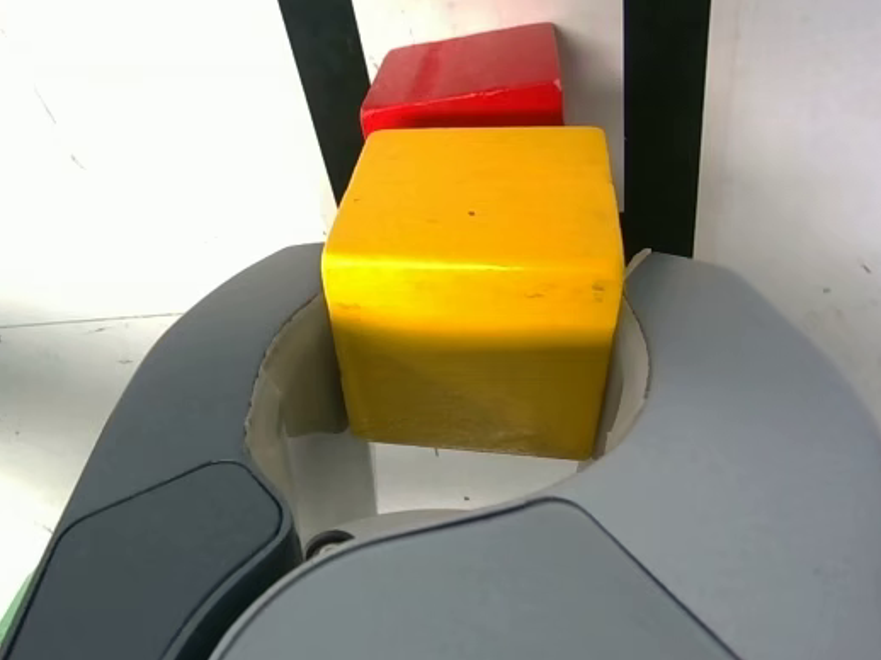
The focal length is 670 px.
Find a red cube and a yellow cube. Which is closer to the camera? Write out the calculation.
Red cube: pixel (465, 79), depth: about 13.5 cm
Yellow cube: pixel (475, 284), depth: about 9.0 cm
Compare the depths: 9.0 < 13.5
Closer to the camera: yellow cube
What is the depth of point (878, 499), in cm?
6.1
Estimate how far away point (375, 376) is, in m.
0.105
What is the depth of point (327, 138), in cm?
18.3
